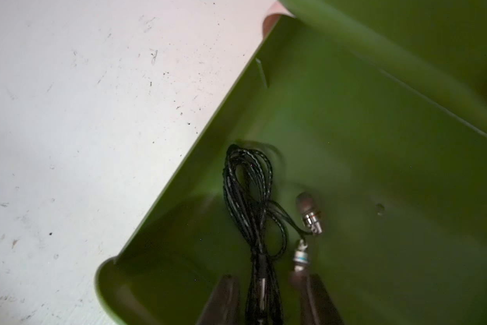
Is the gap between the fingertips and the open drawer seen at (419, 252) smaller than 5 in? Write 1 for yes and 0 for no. 1
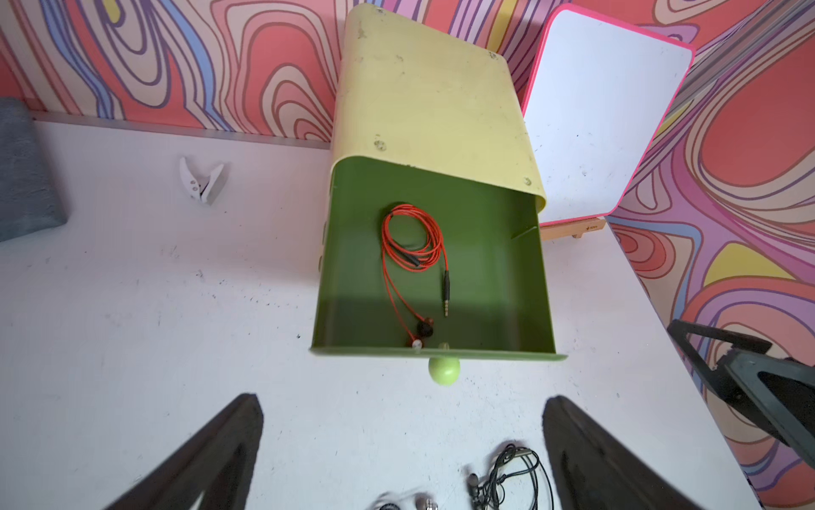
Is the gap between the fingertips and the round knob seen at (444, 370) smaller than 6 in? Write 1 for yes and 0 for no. 1
